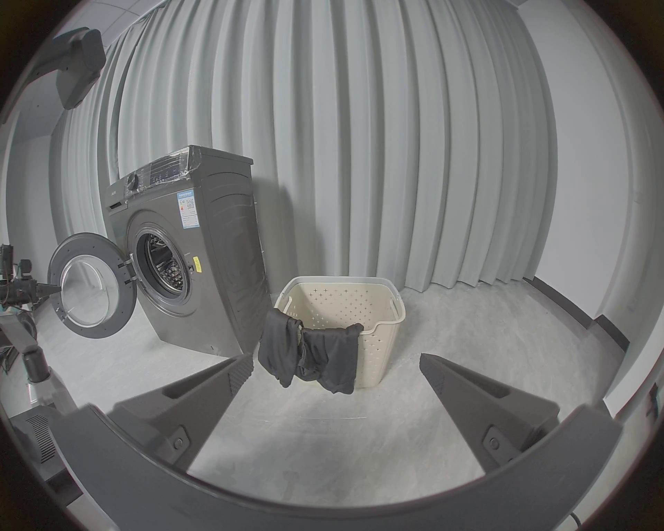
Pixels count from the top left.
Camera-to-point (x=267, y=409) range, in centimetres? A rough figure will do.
51
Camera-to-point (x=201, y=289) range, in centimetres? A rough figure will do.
54
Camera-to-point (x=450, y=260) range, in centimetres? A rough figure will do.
110
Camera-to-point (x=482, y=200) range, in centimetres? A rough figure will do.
92
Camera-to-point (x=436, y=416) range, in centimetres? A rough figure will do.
45
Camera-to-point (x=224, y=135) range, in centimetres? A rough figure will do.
77
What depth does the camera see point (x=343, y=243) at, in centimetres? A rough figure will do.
106
